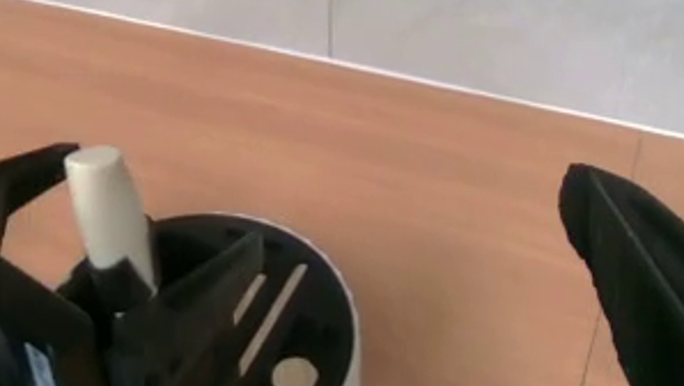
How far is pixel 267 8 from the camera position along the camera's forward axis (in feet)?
2.655

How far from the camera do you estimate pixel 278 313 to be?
13.74 inches

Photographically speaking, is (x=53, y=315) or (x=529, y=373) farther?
(x=529, y=373)

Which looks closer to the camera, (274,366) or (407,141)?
(274,366)

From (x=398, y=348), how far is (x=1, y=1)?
73.0cm

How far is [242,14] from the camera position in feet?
2.717

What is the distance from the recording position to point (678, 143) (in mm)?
732

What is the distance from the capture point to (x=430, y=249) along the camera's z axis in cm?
66.3

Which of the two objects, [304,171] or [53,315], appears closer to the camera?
[53,315]

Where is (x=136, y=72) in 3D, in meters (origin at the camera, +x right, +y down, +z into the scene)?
(-0.243, -0.141, 0.864)

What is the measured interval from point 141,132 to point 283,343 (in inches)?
19.91

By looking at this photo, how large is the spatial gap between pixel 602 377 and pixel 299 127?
1.231 ft

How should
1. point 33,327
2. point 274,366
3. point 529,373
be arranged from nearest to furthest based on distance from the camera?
1. point 33,327
2. point 274,366
3. point 529,373

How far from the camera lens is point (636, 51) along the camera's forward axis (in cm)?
69.3

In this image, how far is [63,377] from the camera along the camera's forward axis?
25.4cm

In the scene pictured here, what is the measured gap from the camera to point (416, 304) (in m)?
0.619

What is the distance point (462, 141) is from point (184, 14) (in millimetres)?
349

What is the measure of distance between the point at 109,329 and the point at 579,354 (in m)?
0.405

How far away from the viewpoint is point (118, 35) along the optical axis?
91.0 cm

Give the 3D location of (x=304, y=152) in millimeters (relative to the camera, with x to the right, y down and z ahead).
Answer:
(-41, -40, 763)

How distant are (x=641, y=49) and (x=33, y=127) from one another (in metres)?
0.607

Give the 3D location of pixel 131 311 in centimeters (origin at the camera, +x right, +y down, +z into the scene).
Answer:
(-8.1, 4.6, 28.3)

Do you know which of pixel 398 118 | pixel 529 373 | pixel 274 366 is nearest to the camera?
pixel 274 366
